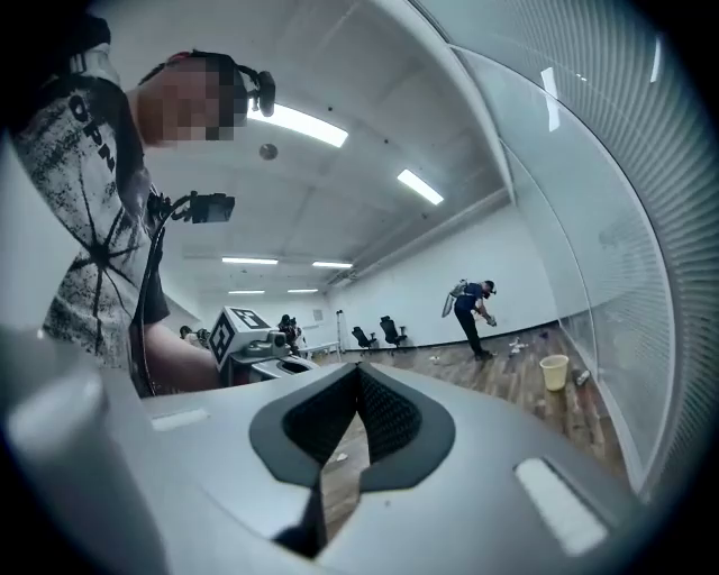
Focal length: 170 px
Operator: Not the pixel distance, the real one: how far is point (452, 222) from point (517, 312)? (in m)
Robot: 2.37 m.
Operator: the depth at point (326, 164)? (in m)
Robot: 2.51 m.
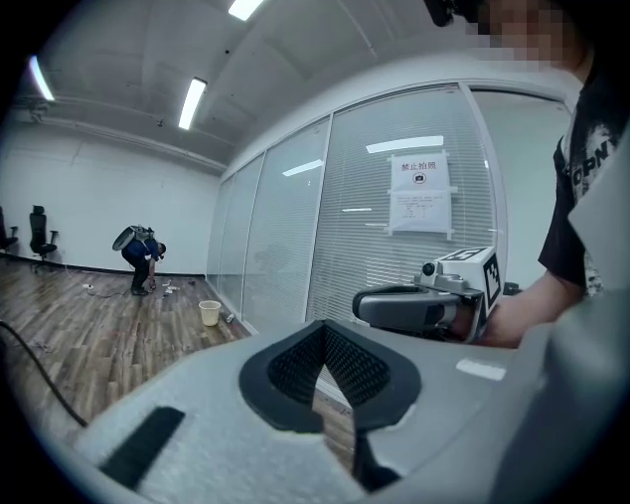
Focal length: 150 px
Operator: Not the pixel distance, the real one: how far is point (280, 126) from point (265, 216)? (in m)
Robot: 1.31 m.
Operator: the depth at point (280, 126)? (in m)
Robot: 1.67 m.
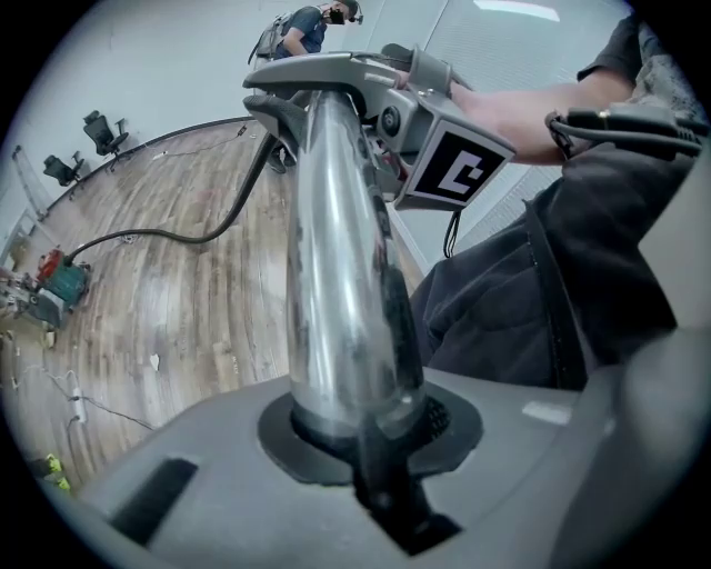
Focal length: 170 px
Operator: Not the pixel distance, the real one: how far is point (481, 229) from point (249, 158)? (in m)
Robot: 2.24 m.
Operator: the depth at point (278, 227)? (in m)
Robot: 1.08 m.
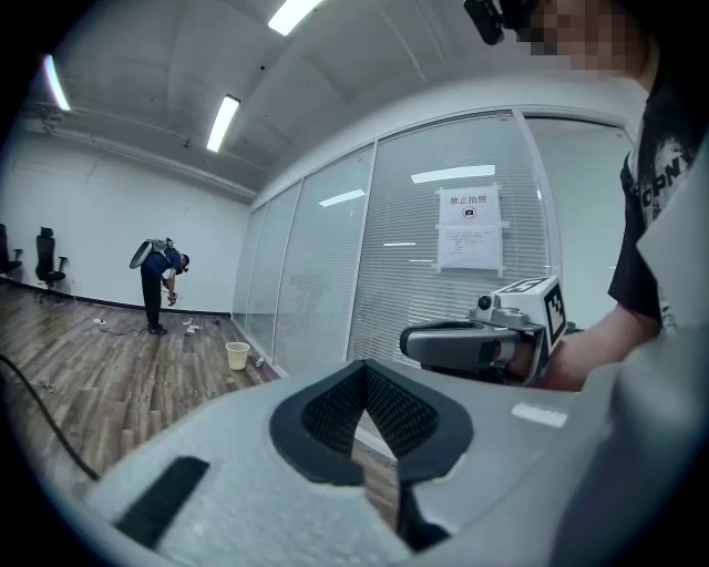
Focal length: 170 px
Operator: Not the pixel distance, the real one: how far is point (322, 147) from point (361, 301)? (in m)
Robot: 1.99 m.
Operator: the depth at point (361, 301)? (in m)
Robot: 1.11 m.
